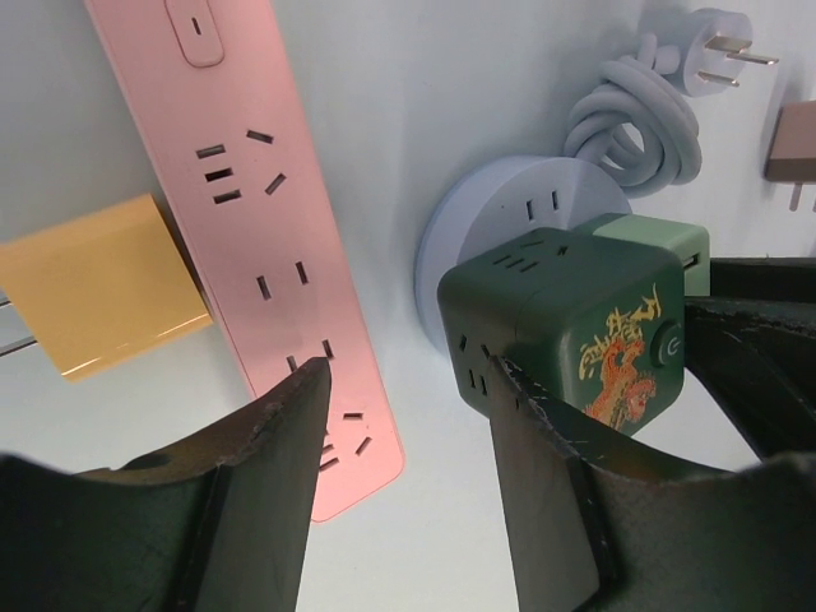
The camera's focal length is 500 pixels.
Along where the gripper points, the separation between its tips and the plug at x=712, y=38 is 15.4 cm.
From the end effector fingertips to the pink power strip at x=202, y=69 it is 10.1 cm.
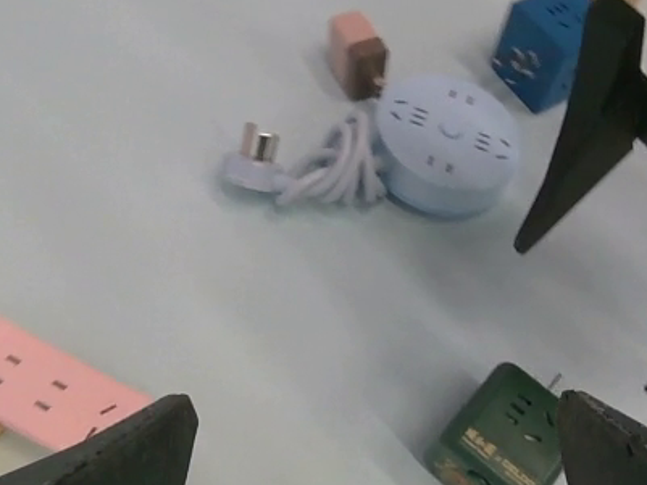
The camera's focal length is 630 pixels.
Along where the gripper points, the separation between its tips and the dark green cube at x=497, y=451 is 6.0 cm.
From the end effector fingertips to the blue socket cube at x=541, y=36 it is 37.0 cm.
